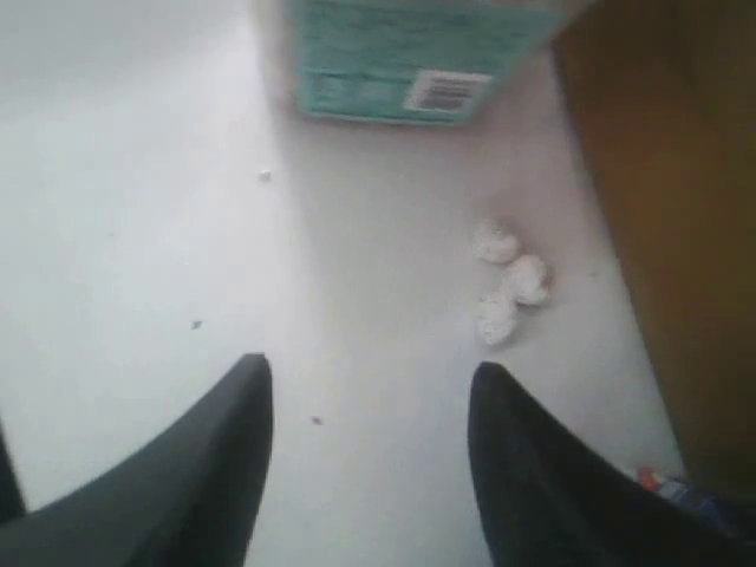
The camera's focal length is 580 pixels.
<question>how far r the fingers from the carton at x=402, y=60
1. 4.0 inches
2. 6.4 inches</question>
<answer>1. 4.0 inches</answer>
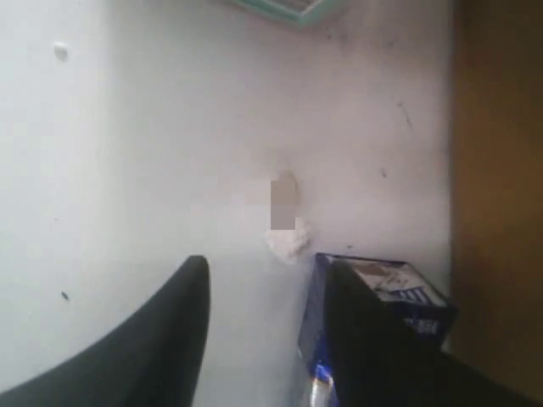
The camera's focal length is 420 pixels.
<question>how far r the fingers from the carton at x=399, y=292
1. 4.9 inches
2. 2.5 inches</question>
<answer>2. 2.5 inches</answer>
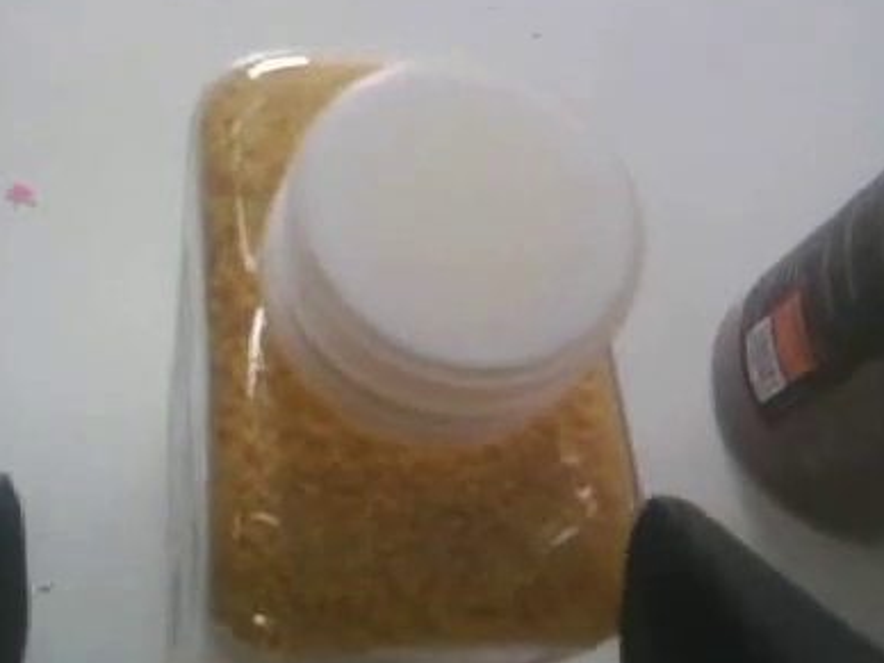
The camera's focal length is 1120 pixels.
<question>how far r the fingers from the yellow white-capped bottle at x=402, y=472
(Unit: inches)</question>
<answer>0.6 inches</answer>
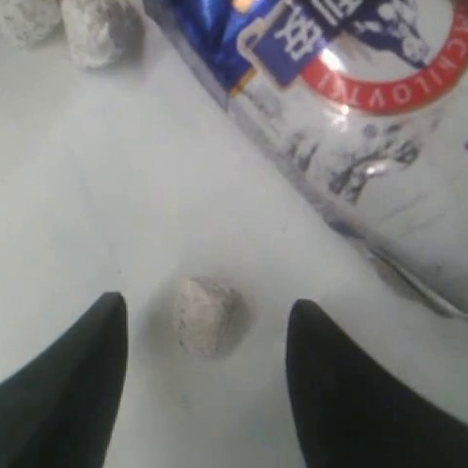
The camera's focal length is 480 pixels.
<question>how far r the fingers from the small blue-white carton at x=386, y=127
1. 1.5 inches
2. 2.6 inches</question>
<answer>2. 2.6 inches</answer>
